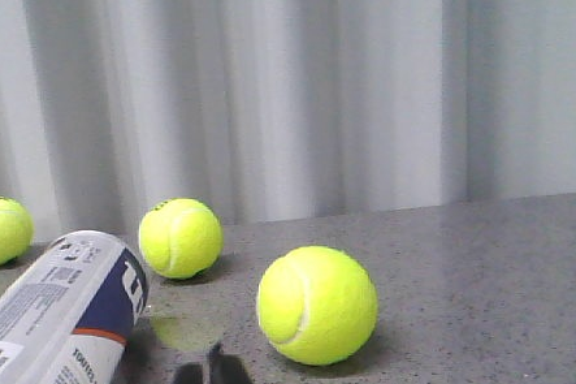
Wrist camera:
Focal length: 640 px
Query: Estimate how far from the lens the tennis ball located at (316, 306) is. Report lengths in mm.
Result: 337 mm.
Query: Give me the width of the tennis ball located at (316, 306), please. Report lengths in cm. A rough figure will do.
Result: 7 cm.
